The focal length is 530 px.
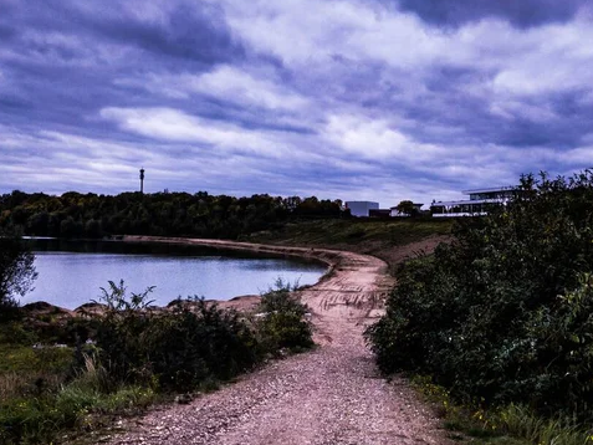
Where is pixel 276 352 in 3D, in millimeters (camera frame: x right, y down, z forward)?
(-418, 2763, 11153)

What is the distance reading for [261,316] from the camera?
14164 mm

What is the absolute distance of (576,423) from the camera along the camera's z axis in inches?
217

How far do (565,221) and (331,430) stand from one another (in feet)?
14.7

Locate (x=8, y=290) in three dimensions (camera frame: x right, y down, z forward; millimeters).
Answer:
(-9784, 2315, 18234)

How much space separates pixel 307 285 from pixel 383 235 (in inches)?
1427

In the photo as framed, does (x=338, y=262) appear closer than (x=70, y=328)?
No

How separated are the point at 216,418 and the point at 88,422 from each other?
1.51 meters

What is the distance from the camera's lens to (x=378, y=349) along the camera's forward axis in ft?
33.7

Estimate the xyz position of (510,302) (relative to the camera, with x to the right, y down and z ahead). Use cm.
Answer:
(298, 112, 721)

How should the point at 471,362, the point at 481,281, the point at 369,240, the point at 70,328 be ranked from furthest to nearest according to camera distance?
the point at 369,240 > the point at 70,328 > the point at 481,281 > the point at 471,362

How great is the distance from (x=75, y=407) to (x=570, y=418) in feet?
18.9

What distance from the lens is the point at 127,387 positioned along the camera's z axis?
7588mm

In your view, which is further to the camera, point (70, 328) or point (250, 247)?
point (250, 247)

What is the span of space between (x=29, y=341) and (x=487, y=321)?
1188cm

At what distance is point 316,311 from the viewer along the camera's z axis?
19512mm

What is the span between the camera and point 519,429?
573 centimetres

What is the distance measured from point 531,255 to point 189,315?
19.0 feet

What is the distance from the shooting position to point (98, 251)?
65.8m

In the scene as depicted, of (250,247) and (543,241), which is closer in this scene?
(543,241)

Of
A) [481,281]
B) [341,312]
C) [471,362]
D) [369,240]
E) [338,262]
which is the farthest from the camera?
[369,240]

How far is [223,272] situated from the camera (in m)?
42.0

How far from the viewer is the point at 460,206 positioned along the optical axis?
6961cm
